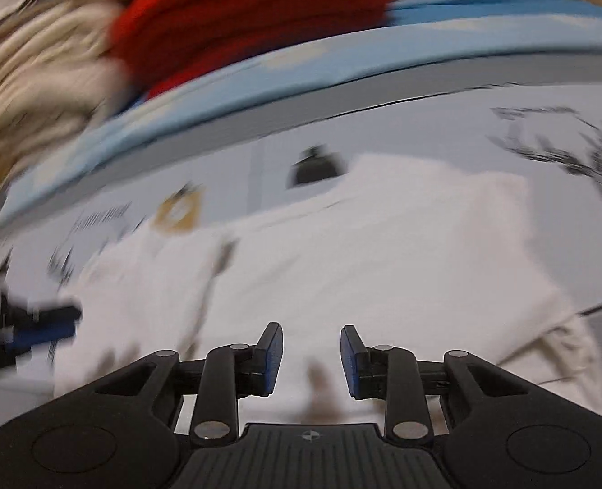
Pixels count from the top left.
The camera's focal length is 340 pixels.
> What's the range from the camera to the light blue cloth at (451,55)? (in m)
0.443 metres.
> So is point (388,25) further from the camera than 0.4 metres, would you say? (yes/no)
Yes.
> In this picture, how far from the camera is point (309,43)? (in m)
0.563 metres.
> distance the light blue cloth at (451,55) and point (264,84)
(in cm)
30.9 centimetres.
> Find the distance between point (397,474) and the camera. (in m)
0.044 metres.
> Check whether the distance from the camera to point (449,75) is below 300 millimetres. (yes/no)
No.
